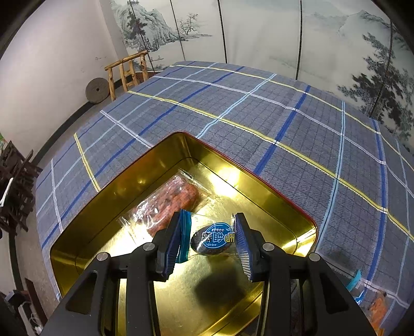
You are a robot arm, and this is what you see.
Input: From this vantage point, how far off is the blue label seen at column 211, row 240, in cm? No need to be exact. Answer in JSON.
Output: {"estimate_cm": 10}
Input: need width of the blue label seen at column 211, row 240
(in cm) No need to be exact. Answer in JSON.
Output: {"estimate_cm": 2}
